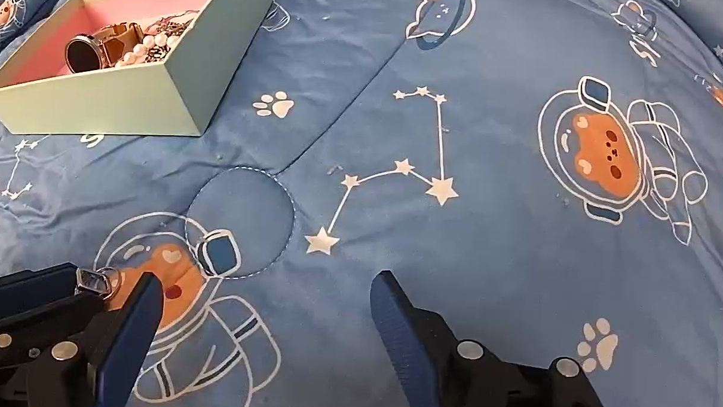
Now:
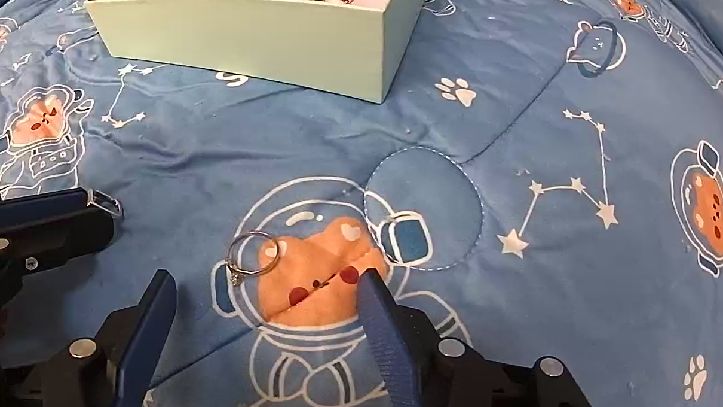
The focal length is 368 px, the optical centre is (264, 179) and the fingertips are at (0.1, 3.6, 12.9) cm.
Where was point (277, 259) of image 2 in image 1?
[119, 287]
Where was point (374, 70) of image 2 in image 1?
[181, 112]
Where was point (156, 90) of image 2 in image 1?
[39, 161]
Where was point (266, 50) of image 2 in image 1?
[105, 113]
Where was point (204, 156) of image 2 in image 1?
[67, 213]
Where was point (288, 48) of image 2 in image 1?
[118, 108]
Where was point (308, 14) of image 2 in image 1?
[122, 78]
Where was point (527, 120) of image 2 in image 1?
[350, 114]
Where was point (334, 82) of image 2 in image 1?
[162, 126]
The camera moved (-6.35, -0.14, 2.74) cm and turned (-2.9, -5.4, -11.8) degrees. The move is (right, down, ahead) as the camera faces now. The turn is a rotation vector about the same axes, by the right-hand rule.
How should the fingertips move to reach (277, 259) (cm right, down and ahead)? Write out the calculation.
In image 1: (119, 287)
Lens distortion: too large to triangulate
Depth ≈ 13.0 cm
Right of the camera = (x − centre x) × depth ÷ focal length = (277 − 264) × 13.0 ÷ 368 = 0.5 cm
Down from the camera = (y − centre y) × depth ÷ focal length = (259 − 179) × 13.0 ÷ 368 = 2.8 cm
From the fingertips = (right, down, depth) − fingertips = (0.5, 2.8, 13.0) − (0.1, 3.6, 12.9) = (0.4, -0.8, 0.1) cm
Is that point where the fingertips would close? yes
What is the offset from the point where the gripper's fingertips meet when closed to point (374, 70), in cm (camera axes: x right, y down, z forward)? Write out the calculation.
In image 1: (181, 112)
Lens distortion: small
Without the rotation = (181, 112) rotated by (2.9, 5.4, 11.8) degrees = (233, 82)
Shift in x = 233 − 374 = -141 px
Pixels from centre = 233 − 264 = -31 px
Depth = (focal length × move right − pixels from centre × move ahead) ÷ shift = (368 × (-6.35) − (-31) × 2.74) ÷ (-141) = (-2336.8 − (-84.94)) ÷ (-141) = -2251.86 ÷ (-141) = 16.0 cm
Right of the camera ≈ 5.1 cm
Down from the camera ≈ -5.0 cm
From the fingertips = (right, down, depth) − fingertips = (5.1, -5.0, 16.0) − (0.1, 3.6, 12.9) = (5.0, -8.6, 3.1) cm
Is that point where the fingertips would close? no
